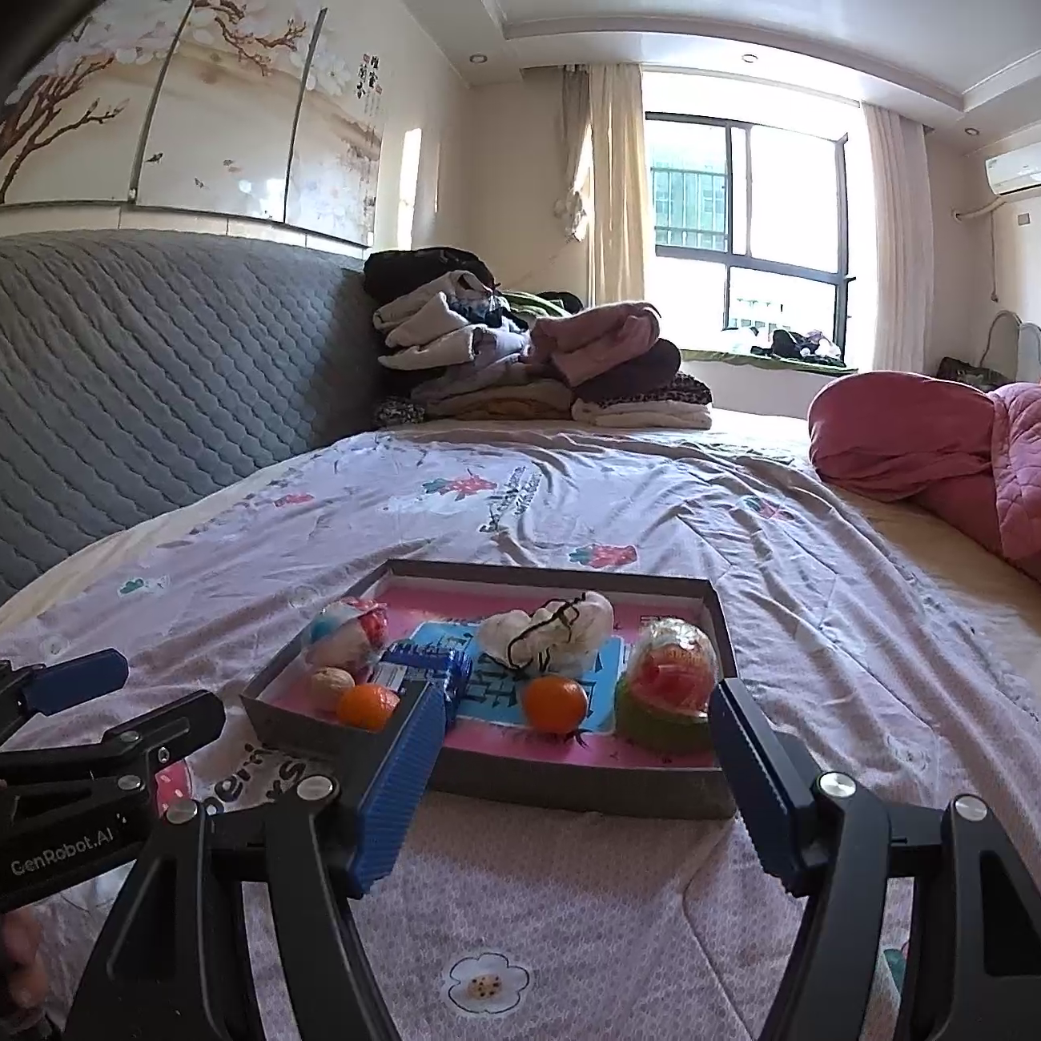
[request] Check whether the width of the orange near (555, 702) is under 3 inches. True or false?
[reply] true
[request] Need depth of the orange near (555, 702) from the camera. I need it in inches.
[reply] The depth is 10.7 inches.
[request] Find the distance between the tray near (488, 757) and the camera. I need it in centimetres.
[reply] Somewhere near 22.3 centimetres.
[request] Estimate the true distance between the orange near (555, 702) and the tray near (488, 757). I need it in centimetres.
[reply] Looks like 5.9 centimetres.
